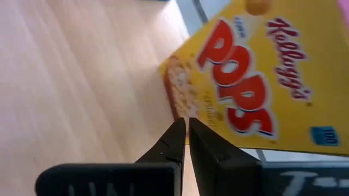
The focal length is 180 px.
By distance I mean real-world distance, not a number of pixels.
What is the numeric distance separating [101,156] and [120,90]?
0.050m

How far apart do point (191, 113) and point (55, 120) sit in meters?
0.091

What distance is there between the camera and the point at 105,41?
0.140 meters

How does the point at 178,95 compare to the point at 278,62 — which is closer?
the point at 278,62

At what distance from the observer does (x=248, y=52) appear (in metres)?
0.079

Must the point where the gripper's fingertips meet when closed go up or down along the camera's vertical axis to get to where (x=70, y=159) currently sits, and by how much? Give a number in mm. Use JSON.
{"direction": "down", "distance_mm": 22}

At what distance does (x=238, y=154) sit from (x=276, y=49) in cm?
4.3

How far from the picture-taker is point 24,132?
10.6 centimetres

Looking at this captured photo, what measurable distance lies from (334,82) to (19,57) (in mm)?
163

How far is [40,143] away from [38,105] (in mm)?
24

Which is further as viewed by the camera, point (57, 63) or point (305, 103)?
point (57, 63)

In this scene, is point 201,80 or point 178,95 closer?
point 201,80

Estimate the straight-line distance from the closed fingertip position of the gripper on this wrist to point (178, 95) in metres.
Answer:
0.035

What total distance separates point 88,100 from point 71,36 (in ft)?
0.164

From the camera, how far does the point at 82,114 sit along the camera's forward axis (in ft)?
0.402

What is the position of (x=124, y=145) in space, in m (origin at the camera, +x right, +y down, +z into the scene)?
(-0.036, 0.035, 0.131)

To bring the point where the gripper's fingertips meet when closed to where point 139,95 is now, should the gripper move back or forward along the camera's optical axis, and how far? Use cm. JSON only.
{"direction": "forward", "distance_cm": 3.5}

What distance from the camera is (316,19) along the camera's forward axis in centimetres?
5.6

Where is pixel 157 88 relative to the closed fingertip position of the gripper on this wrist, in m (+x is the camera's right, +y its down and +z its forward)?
(-0.024, -0.026, 0.043)

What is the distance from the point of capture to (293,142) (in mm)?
74

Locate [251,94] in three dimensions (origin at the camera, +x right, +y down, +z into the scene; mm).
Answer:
(36, -1, 83)

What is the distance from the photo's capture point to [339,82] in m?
0.058

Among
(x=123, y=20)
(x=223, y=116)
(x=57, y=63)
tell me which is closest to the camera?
(x=223, y=116)

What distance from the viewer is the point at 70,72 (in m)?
0.125

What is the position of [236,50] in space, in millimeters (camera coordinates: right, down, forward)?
(30, -22, 83)

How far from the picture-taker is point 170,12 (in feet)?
0.579

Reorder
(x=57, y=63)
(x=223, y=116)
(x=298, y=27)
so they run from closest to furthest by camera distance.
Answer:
(x=298, y=27), (x=223, y=116), (x=57, y=63)
